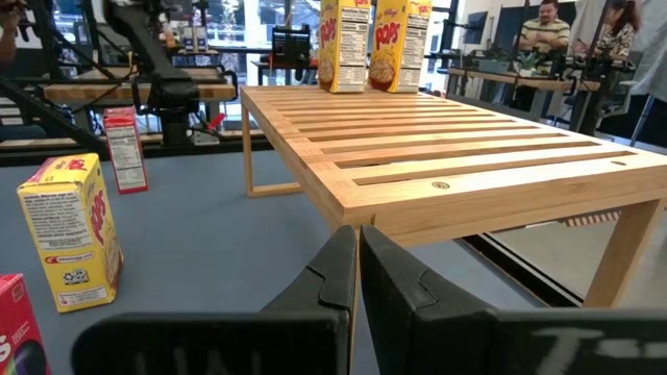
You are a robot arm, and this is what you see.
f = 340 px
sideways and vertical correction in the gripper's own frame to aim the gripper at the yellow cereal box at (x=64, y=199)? 21.8 centimeters to the left; 4.6 centimeters down
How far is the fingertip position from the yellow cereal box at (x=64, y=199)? about 26.5 centimeters
